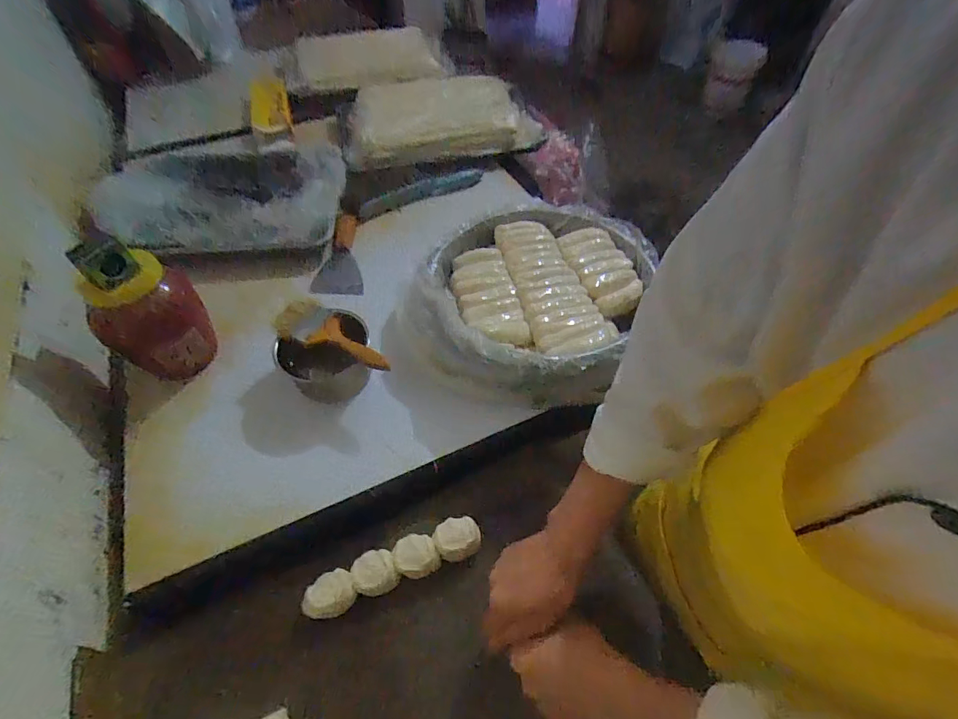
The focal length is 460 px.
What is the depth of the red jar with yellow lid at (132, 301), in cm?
64.2
